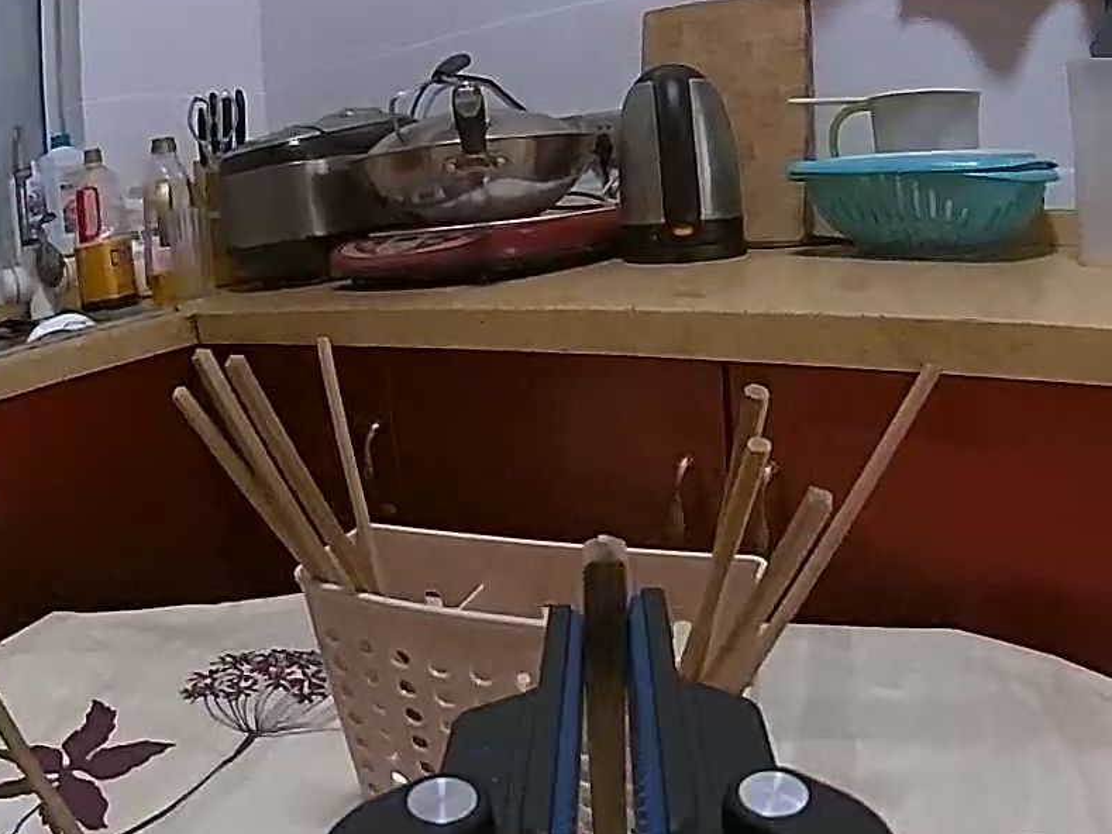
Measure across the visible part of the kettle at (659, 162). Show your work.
Actual size ≈ 13.6 cm
Edges: (619, 165), (735, 159)
Size in pixels = √((735 - 619)² + (165 - 159)²) = 116 px
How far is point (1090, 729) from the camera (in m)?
0.395
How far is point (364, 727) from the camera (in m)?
0.354
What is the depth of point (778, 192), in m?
1.087
